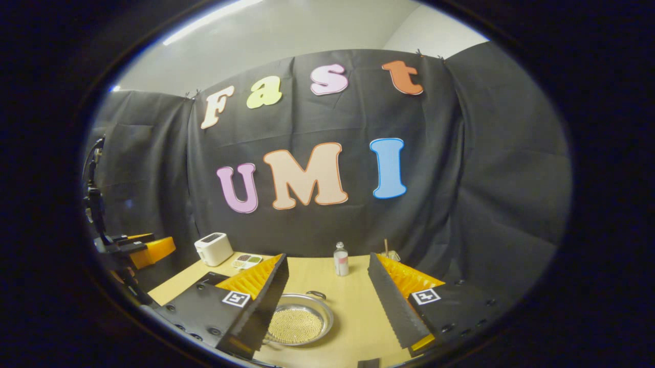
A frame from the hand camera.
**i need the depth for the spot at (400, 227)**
76.5 cm

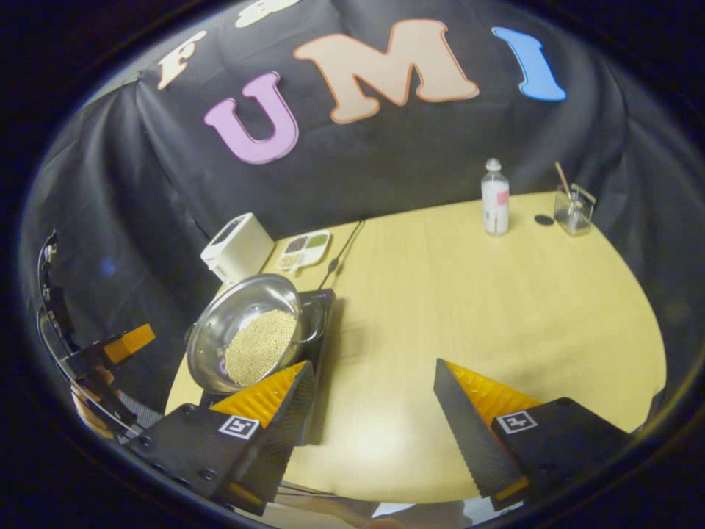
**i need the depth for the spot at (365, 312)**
45.4 cm

